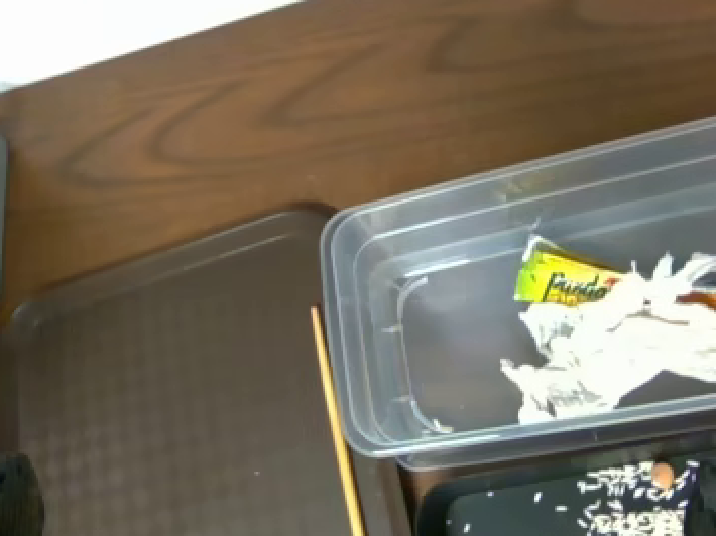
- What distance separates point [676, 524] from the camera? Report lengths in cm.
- 35.2 centimeters.
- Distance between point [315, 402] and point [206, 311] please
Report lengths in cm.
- 11.0 centimeters.
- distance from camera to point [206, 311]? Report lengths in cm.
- 47.7 centimeters.
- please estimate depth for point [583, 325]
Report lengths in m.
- 0.374 meters.
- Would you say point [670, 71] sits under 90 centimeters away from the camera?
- Yes.
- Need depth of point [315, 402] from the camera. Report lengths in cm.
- 43.1 centimeters.
